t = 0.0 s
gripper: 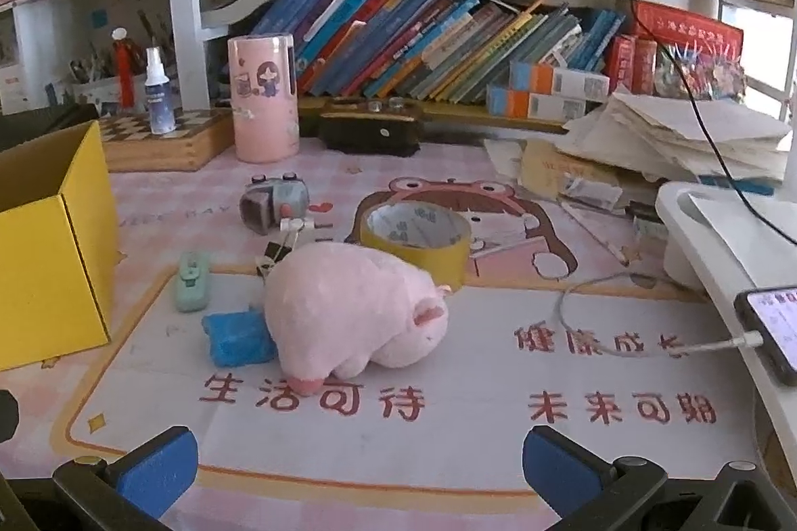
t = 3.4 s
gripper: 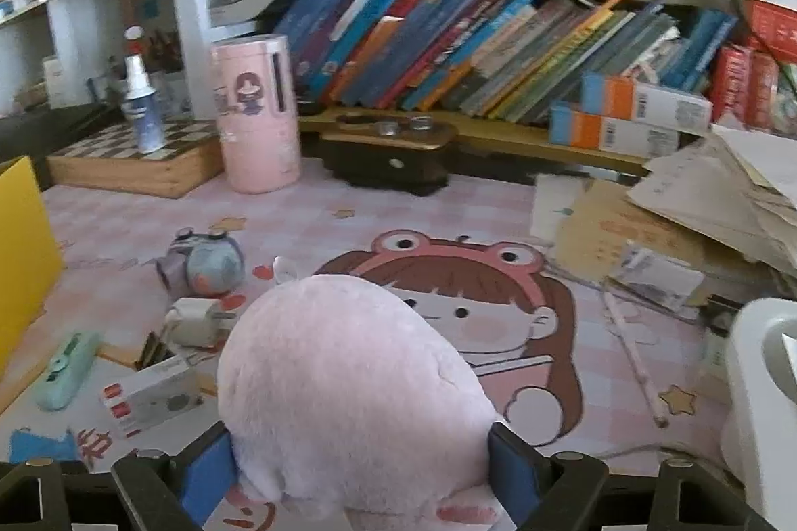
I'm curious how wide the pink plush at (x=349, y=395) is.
7.6 cm
